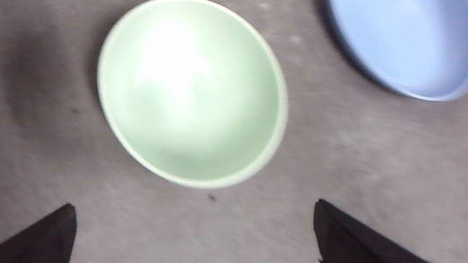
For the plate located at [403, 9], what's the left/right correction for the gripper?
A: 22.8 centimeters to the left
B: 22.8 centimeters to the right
B
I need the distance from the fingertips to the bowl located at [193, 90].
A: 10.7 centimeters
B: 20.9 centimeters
B
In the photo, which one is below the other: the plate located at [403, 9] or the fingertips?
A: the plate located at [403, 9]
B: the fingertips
B
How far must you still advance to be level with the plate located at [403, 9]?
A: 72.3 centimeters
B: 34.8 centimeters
B
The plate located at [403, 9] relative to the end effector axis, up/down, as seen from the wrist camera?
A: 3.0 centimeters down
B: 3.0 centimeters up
B
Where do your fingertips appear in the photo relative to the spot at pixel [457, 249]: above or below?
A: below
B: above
B
